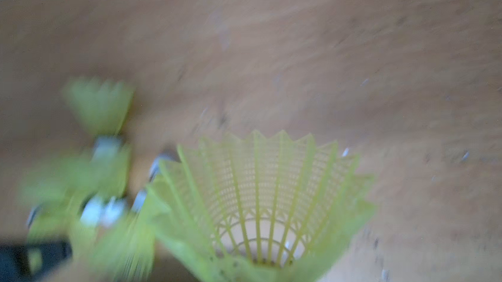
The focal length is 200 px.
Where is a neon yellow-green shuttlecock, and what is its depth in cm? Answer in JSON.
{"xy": [98, 99], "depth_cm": 26.6}
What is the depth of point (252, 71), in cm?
23.3
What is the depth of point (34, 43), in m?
0.292
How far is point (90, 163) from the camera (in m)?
0.253
